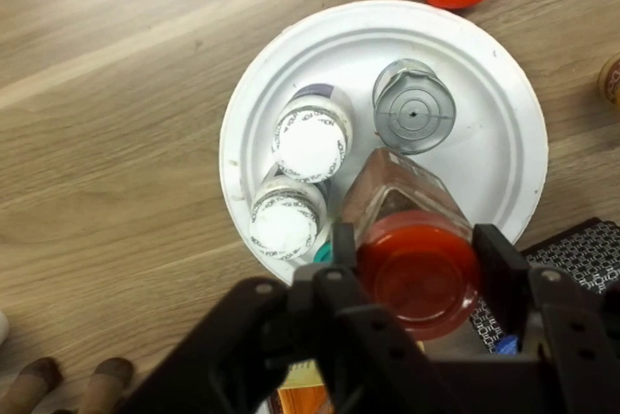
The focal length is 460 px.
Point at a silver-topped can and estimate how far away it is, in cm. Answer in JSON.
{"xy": [414, 103], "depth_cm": 25.2}
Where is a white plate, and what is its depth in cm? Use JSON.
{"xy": [336, 49], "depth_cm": 29.7}
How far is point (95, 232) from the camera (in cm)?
36.4
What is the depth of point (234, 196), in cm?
32.4
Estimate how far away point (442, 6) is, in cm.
27.1
